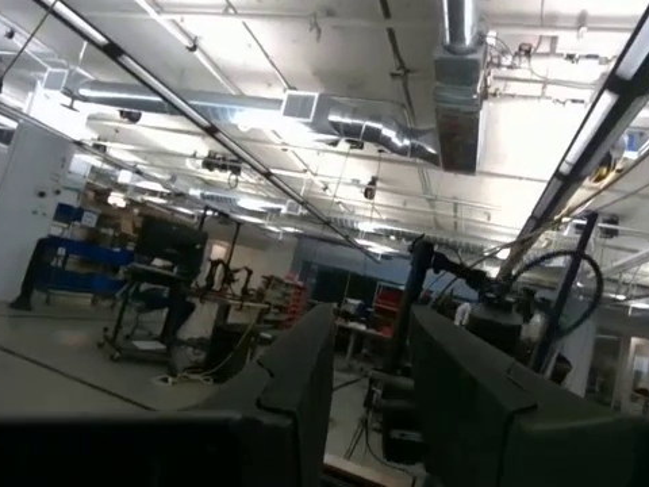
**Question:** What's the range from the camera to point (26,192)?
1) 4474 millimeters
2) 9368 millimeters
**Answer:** 1

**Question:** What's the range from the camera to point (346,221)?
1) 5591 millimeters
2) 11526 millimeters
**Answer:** 1

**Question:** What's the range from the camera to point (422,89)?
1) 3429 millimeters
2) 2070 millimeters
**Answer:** 1

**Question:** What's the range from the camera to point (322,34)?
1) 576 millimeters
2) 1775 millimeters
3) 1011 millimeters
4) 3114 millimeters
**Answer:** 4

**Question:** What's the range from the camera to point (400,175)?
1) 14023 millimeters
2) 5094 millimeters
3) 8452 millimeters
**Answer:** 2

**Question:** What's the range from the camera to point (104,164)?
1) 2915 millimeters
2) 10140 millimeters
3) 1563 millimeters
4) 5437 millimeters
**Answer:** 4

